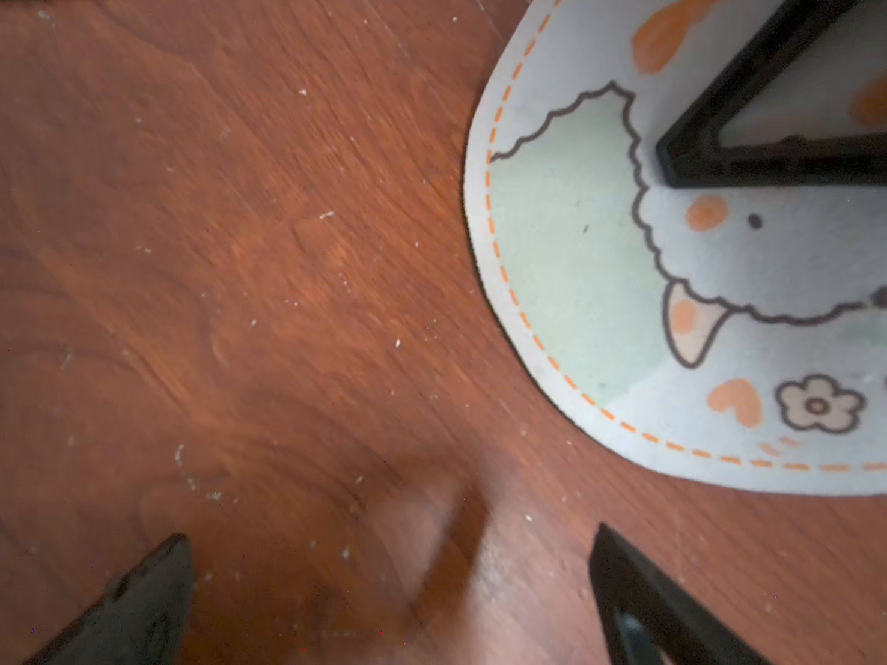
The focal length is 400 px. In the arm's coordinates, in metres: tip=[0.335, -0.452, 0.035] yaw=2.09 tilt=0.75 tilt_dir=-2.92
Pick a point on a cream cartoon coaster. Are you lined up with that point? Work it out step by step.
Cream cartoon coaster: pixel (749, 333)
Where the gripper would land if lowered straight down: (381, 525)
Offset right in the image ≈ 0.094 m
Offset up in the image ≈ 0.047 m
Image right, in the arm's axes = (cos(yaw), sin(yaw)) = (cos(2.09), sin(2.09)) = (-0.496, 0.868)
Image up, in the arm's axes = (-sin(yaw), cos(yaw)) = (-0.868, -0.496)
Move = offset right × image right + offset up × image up = 0.094 × (-0.496, 0.868) + 0.047 × (-0.868, -0.496) = (-0.087, 0.058) m
Goal = tip + move = (0.335, -0.452) + (-0.087, 0.058) = (0.248, -0.394) m
Distance to move = √((-0.087)² + 0.058²) = 0.105 m
Lined up (within 0.02 m)? 0.105 ≥ 0.02, so no
